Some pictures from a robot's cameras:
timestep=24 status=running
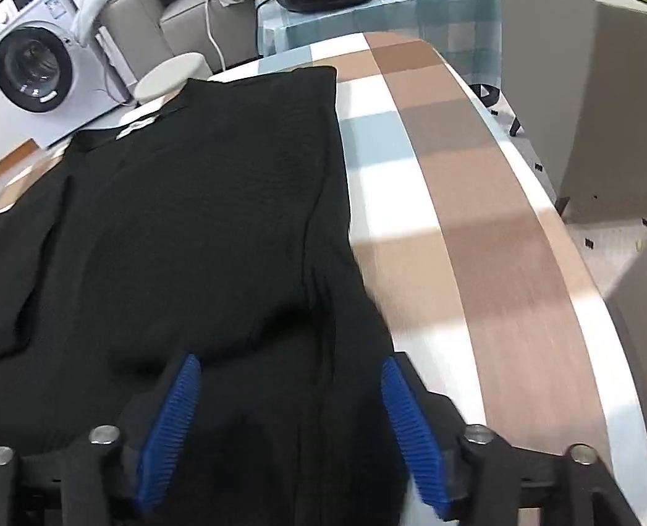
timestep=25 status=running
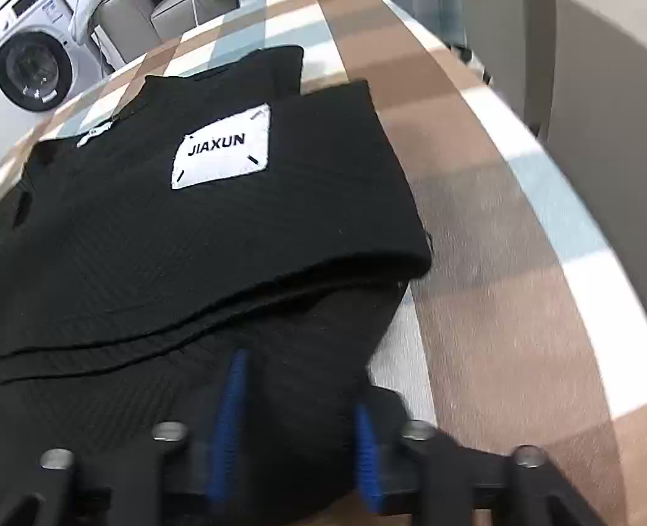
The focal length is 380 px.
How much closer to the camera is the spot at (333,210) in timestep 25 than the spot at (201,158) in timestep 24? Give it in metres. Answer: 0.152 metres
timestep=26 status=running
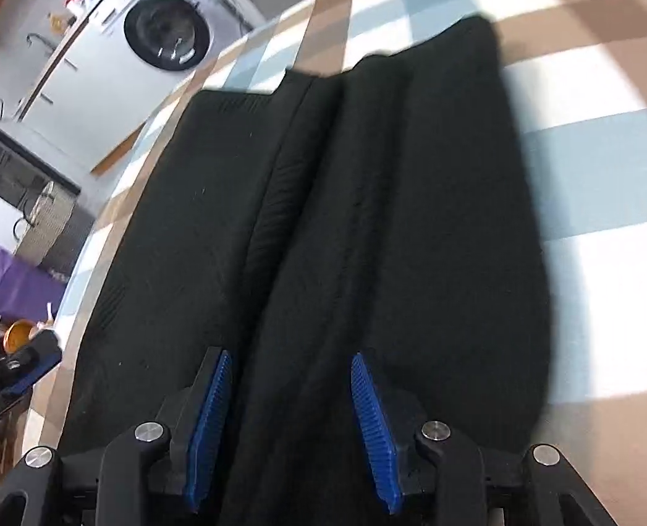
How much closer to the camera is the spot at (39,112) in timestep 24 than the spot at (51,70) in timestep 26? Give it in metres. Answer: 0.363 metres
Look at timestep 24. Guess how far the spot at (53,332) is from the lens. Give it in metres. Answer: approx. 0.234 metres
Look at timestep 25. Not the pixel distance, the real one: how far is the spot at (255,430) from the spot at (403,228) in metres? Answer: approx. 0.083 metres
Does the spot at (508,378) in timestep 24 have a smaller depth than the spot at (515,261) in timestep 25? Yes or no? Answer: no
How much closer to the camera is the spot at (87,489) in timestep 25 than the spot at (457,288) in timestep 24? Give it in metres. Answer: 0.145 metres
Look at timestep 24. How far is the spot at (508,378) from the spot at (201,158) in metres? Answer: approx. 0.272 metres
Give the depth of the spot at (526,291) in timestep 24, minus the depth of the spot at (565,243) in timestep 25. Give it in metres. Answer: 0.051 metres
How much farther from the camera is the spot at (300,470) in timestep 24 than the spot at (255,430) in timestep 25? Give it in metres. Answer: 0.046 metres
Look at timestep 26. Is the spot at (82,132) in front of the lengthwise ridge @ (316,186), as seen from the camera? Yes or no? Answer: no
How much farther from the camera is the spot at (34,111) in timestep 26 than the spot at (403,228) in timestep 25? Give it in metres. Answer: 1.830 metres
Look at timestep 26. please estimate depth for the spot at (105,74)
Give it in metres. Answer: approx. 1.785 metres
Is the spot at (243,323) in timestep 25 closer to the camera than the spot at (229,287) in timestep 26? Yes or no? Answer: yes
